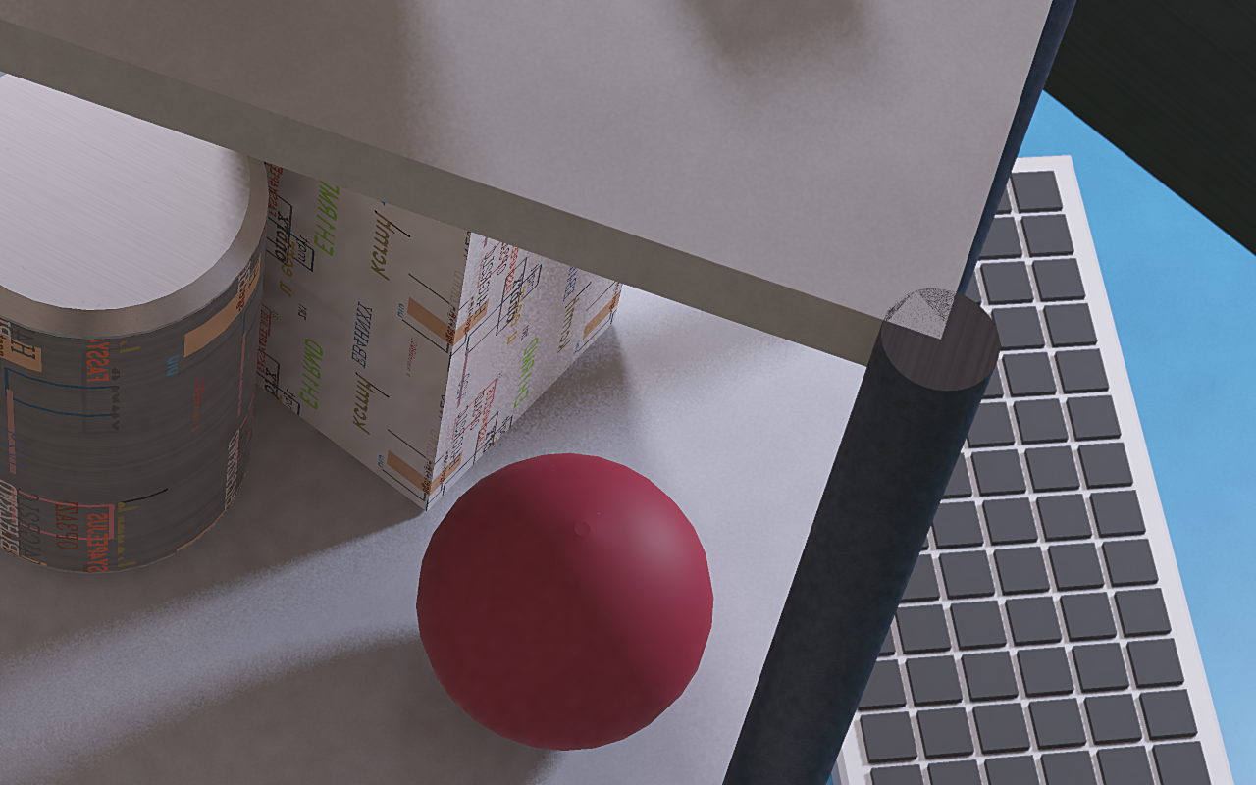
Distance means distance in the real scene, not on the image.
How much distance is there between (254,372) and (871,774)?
15.49 inches

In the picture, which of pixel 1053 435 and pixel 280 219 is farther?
pixel 1053 435

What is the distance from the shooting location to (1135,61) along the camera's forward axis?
1.462m

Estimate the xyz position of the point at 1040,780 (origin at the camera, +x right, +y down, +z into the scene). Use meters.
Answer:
(0.133, 0.126, 1.144)

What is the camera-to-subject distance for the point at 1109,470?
1206 millimetres

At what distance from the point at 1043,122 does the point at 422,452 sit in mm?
535

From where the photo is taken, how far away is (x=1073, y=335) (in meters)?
1.234

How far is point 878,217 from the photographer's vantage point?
1.812 feet

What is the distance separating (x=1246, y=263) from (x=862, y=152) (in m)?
0.746

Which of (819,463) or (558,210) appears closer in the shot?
(558,210)

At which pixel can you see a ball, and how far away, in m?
[564,601], 0.761 m

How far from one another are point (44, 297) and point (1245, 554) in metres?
0.594

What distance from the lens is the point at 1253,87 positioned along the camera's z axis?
1.421m

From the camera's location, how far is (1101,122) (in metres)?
1.503

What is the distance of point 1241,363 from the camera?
1257mm

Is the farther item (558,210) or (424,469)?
(424,469)

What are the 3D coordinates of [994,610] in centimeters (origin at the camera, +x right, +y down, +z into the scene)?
(12.1, 7.2, 117.1)

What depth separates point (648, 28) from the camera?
56.6cm
